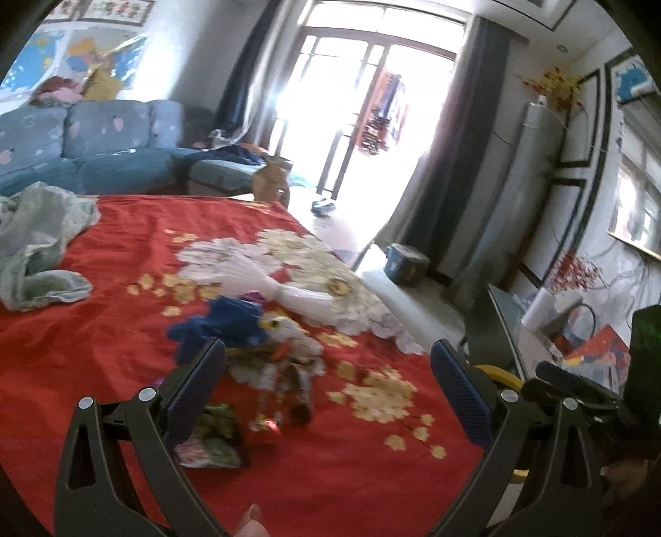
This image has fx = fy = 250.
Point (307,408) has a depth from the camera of 0.19 m.
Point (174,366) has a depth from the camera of 0.19 m.
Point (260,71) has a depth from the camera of 2.00 m.
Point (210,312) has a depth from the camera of 0.19 m.
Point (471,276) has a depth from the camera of 1.73 m.
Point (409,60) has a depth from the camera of 1.98 m.
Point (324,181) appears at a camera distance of 2.49 m.
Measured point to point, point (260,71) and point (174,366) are 2.90 m apart.
